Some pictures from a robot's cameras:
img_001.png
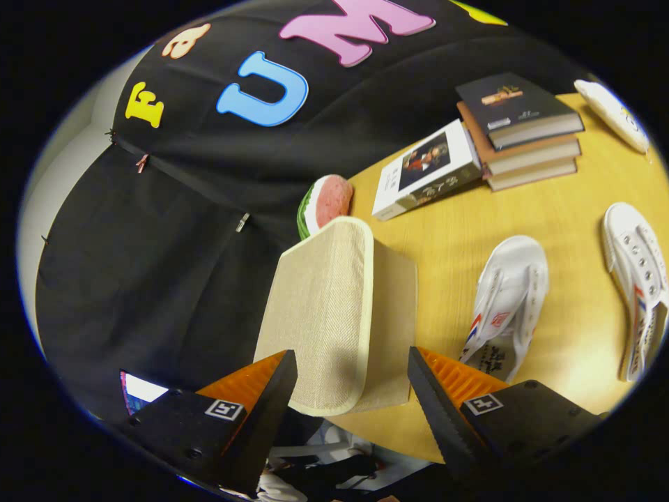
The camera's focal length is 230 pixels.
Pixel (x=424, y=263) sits 0.375 metres from the camera.
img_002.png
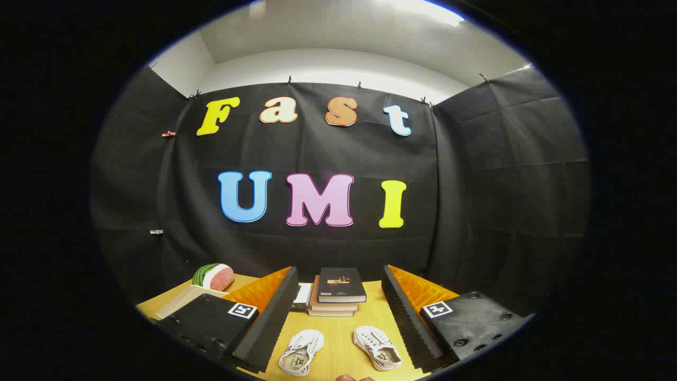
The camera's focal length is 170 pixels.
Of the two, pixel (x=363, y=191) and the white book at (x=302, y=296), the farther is pixel (x=363, y=191).
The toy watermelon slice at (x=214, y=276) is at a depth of 0.493 metres.
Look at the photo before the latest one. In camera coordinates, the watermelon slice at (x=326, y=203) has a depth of 0.606 metres.
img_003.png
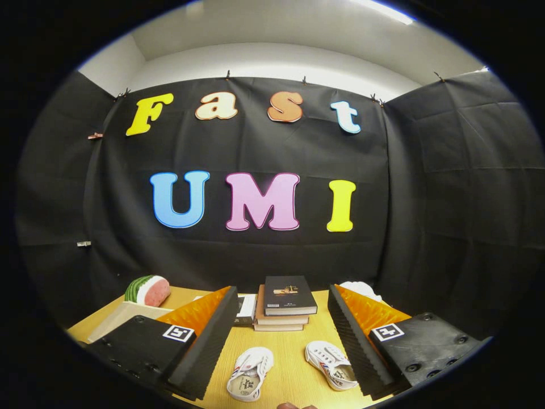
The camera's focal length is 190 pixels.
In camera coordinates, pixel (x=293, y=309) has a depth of 0.471 metres.
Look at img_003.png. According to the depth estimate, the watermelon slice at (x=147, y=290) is 0.511 metres from the camera.
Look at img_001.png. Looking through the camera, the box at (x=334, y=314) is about 0.225 metres away.
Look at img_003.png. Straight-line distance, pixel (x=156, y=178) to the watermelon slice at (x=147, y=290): 0.629 metres.
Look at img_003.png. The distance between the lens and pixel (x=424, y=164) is 0.785 metres.
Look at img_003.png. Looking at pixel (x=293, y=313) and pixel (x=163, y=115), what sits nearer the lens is pixel (x=293, y=313).
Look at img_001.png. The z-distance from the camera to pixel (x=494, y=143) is 0.234 metres.
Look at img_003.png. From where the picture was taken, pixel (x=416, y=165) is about 0.835 metres away.
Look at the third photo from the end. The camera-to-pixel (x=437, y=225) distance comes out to 0.384 metres.
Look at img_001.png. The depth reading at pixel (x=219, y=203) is 1.079 metres.
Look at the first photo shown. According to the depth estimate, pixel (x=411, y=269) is 0.355 metres from the camera.
